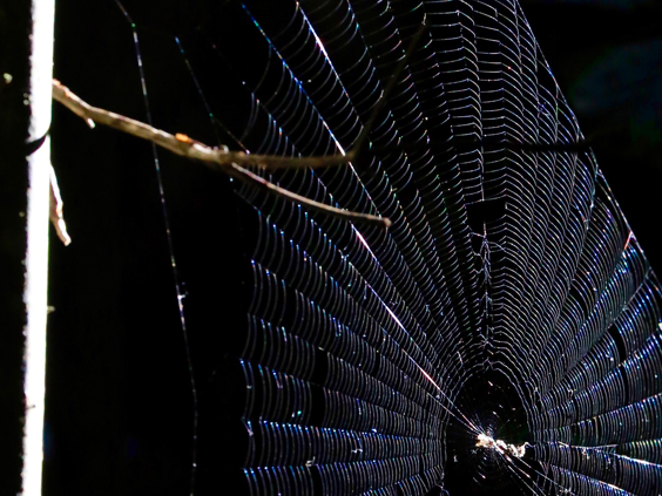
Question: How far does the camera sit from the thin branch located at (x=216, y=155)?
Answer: 0.382 m

